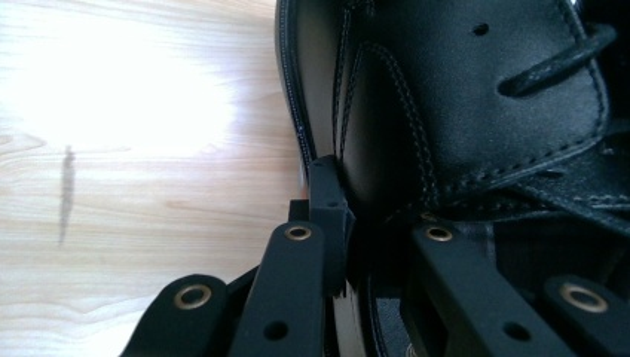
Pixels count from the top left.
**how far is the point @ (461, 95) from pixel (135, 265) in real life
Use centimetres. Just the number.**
33.7

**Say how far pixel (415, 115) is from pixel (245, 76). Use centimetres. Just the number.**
28.6

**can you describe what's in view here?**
a black gripper reaches in from the bottom over a black leather-looking item with stitched seams and a cord through a hole. it's all on a light wood-grain surface with a bright glare on the left and a dark smudge near the left edge.

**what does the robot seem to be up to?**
it looks like the gripper is reaching for or handling the black stitched item.

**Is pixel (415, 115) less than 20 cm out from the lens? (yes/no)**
yes

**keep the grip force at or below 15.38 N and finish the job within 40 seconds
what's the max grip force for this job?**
15.38 N

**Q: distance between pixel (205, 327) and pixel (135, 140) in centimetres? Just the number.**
31.1

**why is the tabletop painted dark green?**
it isn't dark green, it's a pale wood-grain surface.

